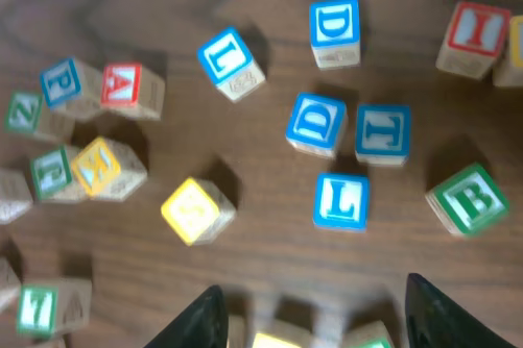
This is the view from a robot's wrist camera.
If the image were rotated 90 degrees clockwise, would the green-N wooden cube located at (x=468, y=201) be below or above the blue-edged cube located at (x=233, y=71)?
Below
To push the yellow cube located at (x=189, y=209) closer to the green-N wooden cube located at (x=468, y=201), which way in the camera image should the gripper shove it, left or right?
Right
